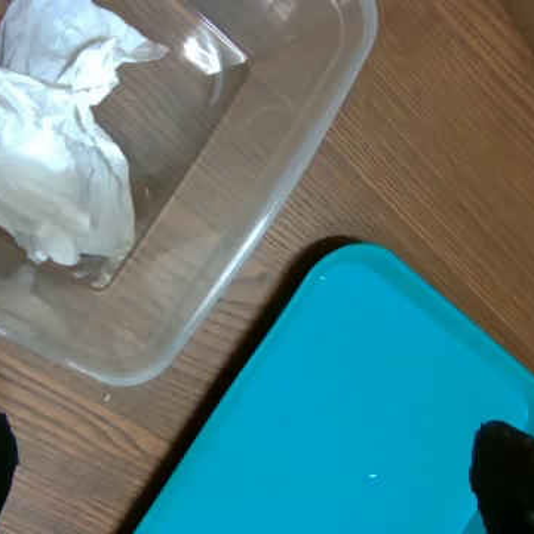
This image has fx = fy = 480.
Can you tell me how I should move the hand, sideways, vertically and forward or back, to get to the teal tray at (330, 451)? -> 63 millimeters to the right, 199 millimeters down, 183 millimeters forward
